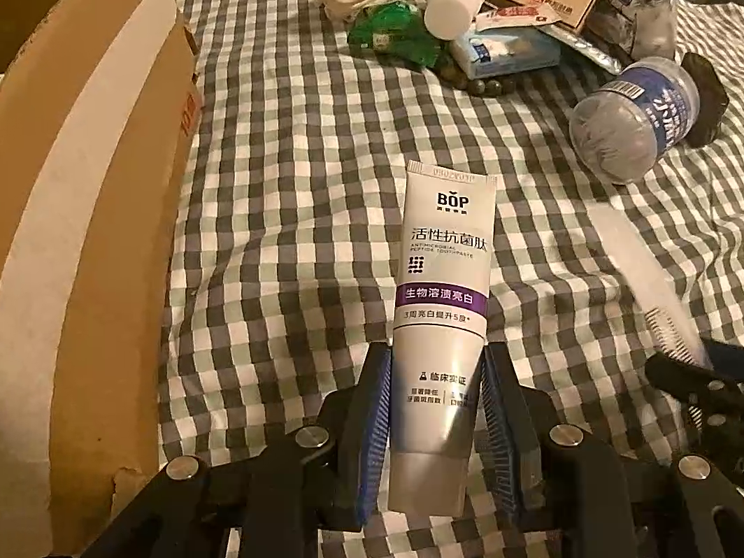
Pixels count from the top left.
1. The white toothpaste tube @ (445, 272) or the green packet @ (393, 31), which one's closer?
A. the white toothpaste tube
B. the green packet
A
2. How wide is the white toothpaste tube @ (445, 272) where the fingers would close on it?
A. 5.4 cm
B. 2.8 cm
B
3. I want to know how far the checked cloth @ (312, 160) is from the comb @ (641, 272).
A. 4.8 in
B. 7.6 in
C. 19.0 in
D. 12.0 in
B
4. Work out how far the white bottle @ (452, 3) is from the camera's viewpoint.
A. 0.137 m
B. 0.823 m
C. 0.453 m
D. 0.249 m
D
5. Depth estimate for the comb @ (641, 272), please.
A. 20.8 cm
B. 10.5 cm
A
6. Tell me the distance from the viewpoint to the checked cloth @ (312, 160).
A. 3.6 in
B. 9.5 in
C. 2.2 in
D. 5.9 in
B
